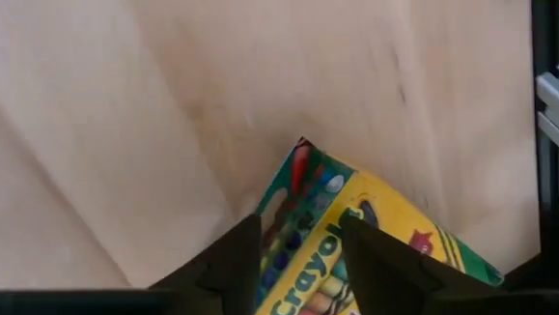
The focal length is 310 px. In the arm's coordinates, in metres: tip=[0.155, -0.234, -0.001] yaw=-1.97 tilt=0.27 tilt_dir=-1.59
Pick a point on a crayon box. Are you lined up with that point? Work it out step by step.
Crayon box: pixel (328, 249)
Where the gripper would land: (303, 231)
Gap right in the image: about 0.002 m
Gap up in the image: about 0.000 m
Image right, in the arm's axes = (cos(yaw), sin(yaw)) = (cos(-1.97), sin(-1.97)) = (-0.389, -0.921)
Image up, in the arm's axes = (-sin(yaw), cos(yaw)) = (0.921, -0.389)
Move = gap right * image right + gap up * image up = 0.002 * (-0.389, -0.921) + 0.000 * (0.921, -0.389) = (-0.001, -0.002) m
Goal = tip + move = (0.155, -0.234) + (-0.001, -0.002) = (0.154, -0.236) m
Distance to move = sqrt((-0.001)^2 + (-0.002)^2) = 0.002 m
Lined up (within 0.02 m)? 0.002 < 0.02, so yes
